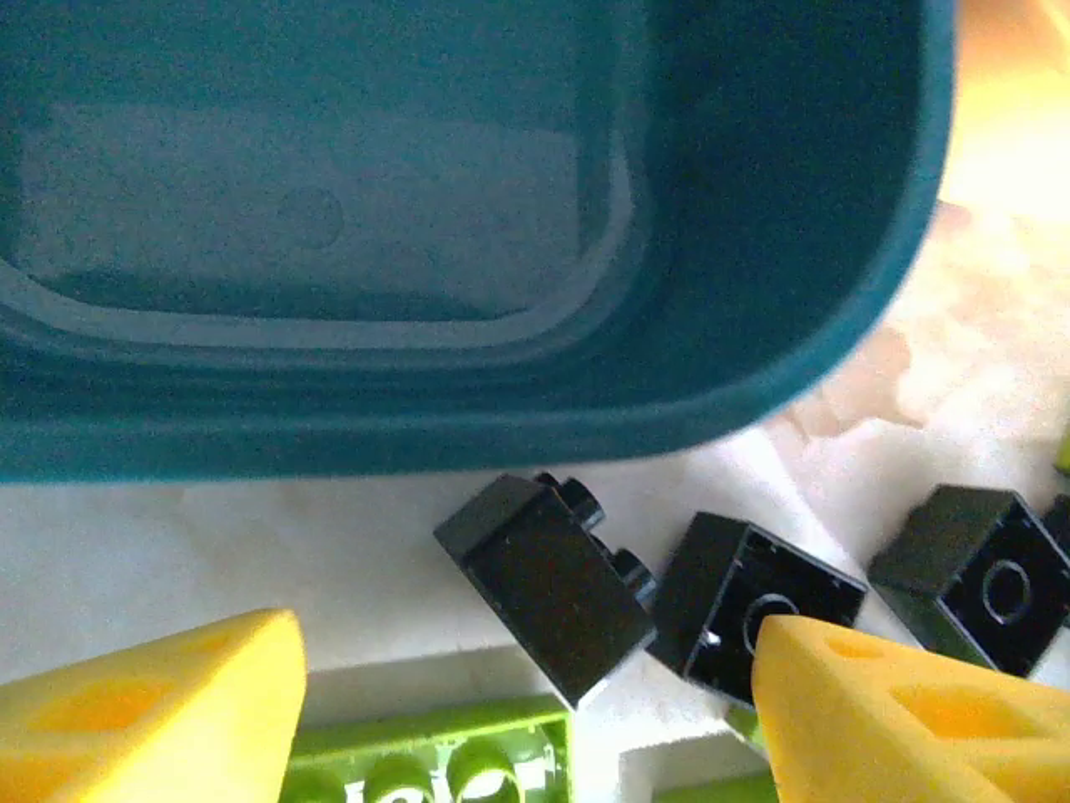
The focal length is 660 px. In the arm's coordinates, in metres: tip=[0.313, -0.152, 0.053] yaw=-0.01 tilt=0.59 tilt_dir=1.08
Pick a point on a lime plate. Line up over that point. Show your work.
Lime plate: at (427, 762)
Where the gripper would land: (511, 630)
Error right in the picture ≈ -0.010 m
Error up in the picture ≈ -0.029 m
Picture right, in the arm's axes = (cos(yaw), sin(yaw)) = (cos(-0.01), sin(-0.01)) = (1.000, -0.010)
Picture up, in the arm's axes = (-sin(yaw), cos(yaw)) = (0.010, 1.000)
Move = error right × picture right + error up × picture up = -0.010 × (1.000, -0.010) + (-0.029) × (0.010, 1.000) = (-0.010, -0.029) m
Goal = tip + move = (0.313, -0.152) + (-0.010, -0.029) = (0.303, -0.181) m
Length of the move = √((-0.010)² + (-0.029)²) = 0.031 m
Already lined up (within 0.02 m)? 0.031 ≥ 0.02, so no
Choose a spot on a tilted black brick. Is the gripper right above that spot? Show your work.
Tilted black brick: at (544, 579)
Where the gripper would land: (511, 630)
Error right in the picture ≈ 0.005 m
Error up in the picture ≈ 0.008 m
Picture right, in the arm's axes = (cos(yaw), sin(yaw)) = (cos(-0.01), sin(-0.01)) = (1.000, -0.010)
Picture up, in the arm's axes = (-sin(yaw), cos(yaw)) = (0.010, 1.000)
Move = error right × picture right + error up × picture up = 0.005 × (1.000, -0.010) + 0.008 × (0.010, 1.000) = (0.005, 0.008) m
Goal = tip + move = (0.313, -0.152) + (0.005, 0.008) = (0.318, -0.144) m
Length of the move = √(0.005² + 0.008²) = 0.009 m
Lined up (within 0.02 m)? 0.009 < 0.02, so yes
